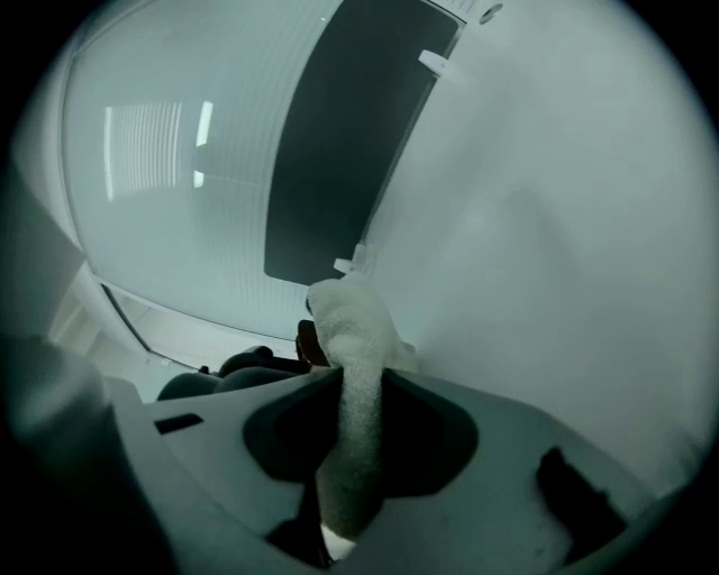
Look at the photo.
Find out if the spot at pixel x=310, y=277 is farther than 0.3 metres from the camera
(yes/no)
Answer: Yes.
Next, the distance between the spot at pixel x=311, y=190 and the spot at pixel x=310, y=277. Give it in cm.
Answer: 24.5 centimetres.
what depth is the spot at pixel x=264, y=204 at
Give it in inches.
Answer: 14.8 inches.
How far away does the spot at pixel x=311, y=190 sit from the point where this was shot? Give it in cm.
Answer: 33.5 centimetres.
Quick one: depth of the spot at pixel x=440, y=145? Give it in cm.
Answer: 17.9 centimetres.
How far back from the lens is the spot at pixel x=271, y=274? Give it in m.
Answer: 0.469 metres.
